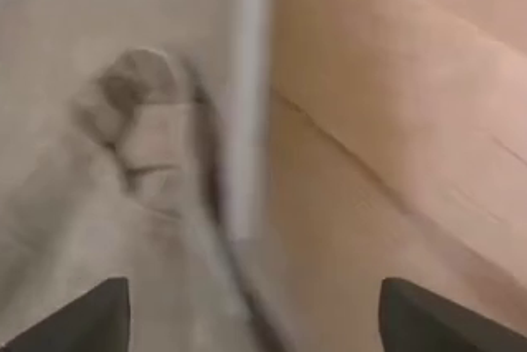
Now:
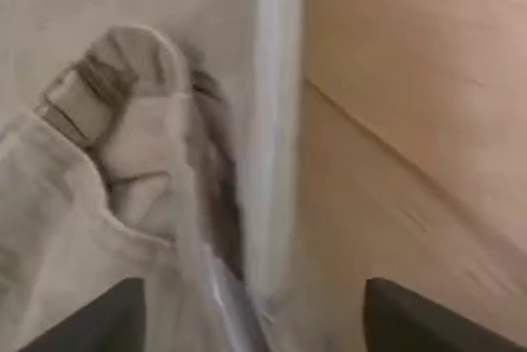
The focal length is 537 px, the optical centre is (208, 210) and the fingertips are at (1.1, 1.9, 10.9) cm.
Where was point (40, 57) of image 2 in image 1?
[67, 72]
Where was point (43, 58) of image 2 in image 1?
[70, 73]
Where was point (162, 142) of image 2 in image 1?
[169, 141]
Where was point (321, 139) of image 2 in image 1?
[290, 141]
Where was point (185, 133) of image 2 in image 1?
[188, 134]
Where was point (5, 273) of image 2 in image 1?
[34, 248]
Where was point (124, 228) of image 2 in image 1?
[138, 208]
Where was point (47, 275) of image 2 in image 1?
[70, 248]
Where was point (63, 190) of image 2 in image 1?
[86, 180]
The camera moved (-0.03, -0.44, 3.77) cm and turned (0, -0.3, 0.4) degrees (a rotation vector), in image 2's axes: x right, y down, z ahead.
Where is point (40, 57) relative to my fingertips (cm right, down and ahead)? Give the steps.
Match in image 1: (67, 72)
Lens distortion: small
With the camera's turn undone = (67, 72) rotated by (0, 0.3, -0.4) degrees = (69, 73)
Disparity in x = 69 − 40 = 29 px
Pixels from centre = 69 − 208 = -139 px
Depth = (focal length × move right − pixels from centre × move ahead) / disparity = (537 × (-0.03) − (-139) × 3.77) / 29 = (-16.11 − (-524.03)) / 29 = 507.92 / 29 = 17.5 cm
Right of the camera = (x − centre x) × depth / focal length = (40 − 208) × 17.5 / 537 = -5.5 cm
Down from the camera = (y − centre y) × depth / focal length = (57 − 210) × 17.5 / 537 = -5.0 cm
From the fingertips = (right, down, depth) − fingertips = (-5.5, -5.0, 17.5) − (1.1, 1.9, 10.9) = (-6.6, -6.9, 6.6) cm
Between the fingers? no
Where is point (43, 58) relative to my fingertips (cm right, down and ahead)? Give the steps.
Match in image 1: (70, 73)
Lens distortion: small
With the camera's turn undone = (70, 73) rotated by (0, 0.3, -0.4) degrees = (72, 74)
Disparity in x = 72 − 43 = 29 px
Pixels from centre = 72 − 208 = -136 px
Depth = (focal length × move right − pixels from centre × move ahead) / disparity = (537 × (-0.03) − (-136) × 3.77) / 29 = (-16.11 − (-512.72)) / 29 = 496.61 / 29 = 17.1 cm
Right of the camera = (x − centre x) × depth / focal length = (43 − 208) × 17.1 / 537 = -5.3 cm
Down from the camera = (y − centre y) × depth / focal length = (58 − 210) × 17.1 / 537 = -4.8 cm
From the fingertips = (right, down, depth) − fingertips = (-5.3, -4.8, 17.1) − (1.1, 1.9, 10.9) = (-6.4, -6.7, 6.2) cm
Between the fingers? no
